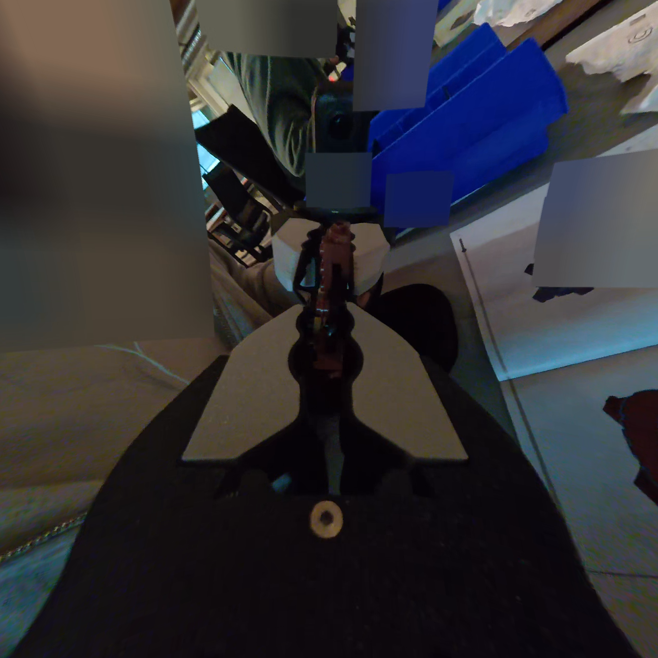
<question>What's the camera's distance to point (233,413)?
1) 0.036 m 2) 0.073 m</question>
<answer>2)</answer>
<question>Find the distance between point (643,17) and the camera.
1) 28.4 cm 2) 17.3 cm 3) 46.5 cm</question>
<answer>1)</answer>
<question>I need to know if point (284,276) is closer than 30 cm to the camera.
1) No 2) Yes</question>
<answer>2)</answer>
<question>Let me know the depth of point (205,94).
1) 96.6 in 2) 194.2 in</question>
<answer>2)</answer>
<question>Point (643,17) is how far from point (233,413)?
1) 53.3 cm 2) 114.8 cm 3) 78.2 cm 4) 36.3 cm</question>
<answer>1)</answer>
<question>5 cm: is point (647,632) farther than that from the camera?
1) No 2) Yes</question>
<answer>2)</answer>
